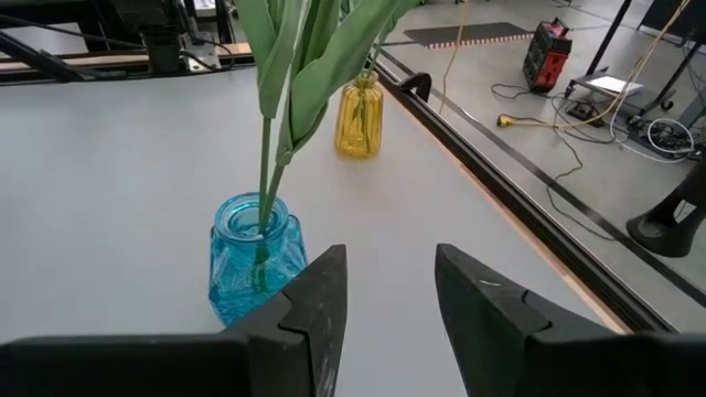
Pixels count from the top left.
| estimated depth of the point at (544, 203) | 201.9 cm. |
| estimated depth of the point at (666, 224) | 181.5 cm. |
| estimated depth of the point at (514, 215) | 45.2 cm. |
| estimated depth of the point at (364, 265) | 37.2 cm. |
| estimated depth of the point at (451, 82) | 322.3 cm. |
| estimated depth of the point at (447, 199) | 46.1 cm. |
